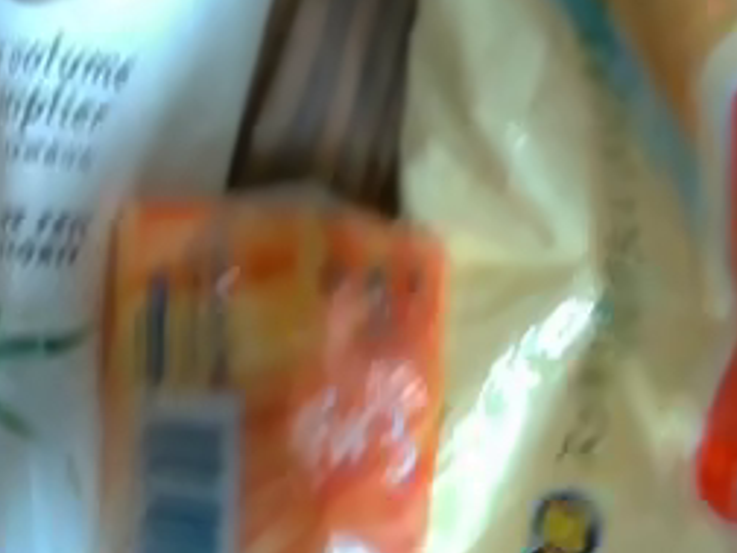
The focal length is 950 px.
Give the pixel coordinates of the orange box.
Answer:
(331,454)

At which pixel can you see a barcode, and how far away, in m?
[185,469], 0.120 m

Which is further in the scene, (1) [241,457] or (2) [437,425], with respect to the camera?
(2) [437,425]

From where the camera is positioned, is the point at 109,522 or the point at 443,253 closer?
the point at 109,522

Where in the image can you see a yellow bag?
[639, 340]

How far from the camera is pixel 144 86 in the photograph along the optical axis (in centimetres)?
12.6

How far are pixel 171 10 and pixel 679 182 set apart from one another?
0.076m

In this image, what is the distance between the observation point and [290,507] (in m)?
0.127

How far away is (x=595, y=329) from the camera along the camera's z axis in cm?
15.8

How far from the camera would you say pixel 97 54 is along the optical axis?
123 millimetres

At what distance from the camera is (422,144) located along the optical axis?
0.522 ft

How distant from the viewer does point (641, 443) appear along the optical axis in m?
0.154

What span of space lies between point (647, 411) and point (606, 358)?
0.034ft

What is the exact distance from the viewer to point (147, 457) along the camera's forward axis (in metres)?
0.121

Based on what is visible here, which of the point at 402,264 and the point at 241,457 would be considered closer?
the point at 241,457

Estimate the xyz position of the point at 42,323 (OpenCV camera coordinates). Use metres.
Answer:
(-0.043, 0.006, 0.120)

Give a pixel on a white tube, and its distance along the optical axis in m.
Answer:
(68, 103), 0.122 m

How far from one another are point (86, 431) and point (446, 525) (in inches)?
2.55

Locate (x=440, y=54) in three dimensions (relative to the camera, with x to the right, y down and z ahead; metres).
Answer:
(0.011, -0.035, 0.151)

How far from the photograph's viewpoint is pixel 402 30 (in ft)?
0.546

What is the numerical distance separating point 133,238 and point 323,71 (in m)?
0.061
